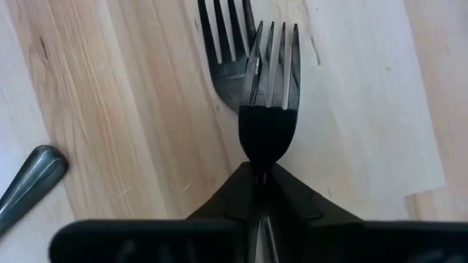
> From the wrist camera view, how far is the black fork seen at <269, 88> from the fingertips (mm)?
39 millimetres
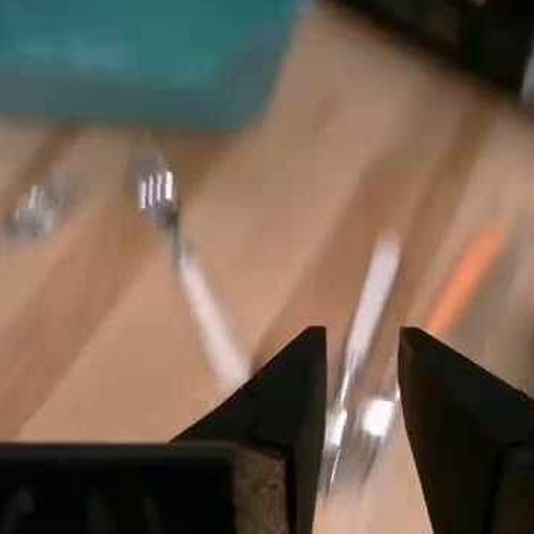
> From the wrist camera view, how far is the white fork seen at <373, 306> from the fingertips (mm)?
212 millimetres
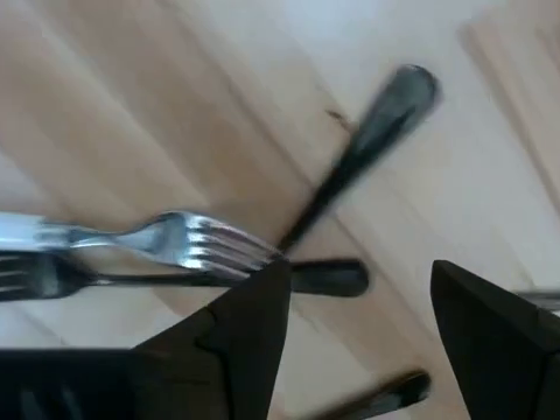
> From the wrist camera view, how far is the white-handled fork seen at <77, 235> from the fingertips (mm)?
109 millimetres
